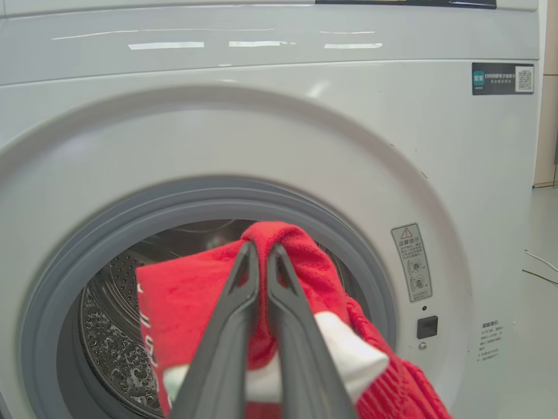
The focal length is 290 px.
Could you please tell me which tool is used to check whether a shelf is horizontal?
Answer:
A spirit level.
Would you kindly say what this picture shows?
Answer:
It shows a gripper holding red and white cloth in front of the open drum of a white washing machine.
Distance of the spot at pixel (247, 178) from the lens?
Answer:
22 cm.
What distance separates the washing machine at (244, 127) from the camera?
Answer:
21 cm.
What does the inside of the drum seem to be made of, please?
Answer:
It seems to be made of shiny metal.
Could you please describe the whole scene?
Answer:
A dark two-fingered gripper is holding a bunched piece of red and white fabric in front of a white front-loading machine. The machine's round opening shows a perforated metal drum, and there are labels on its front panel. A pale floor is visible on the right.
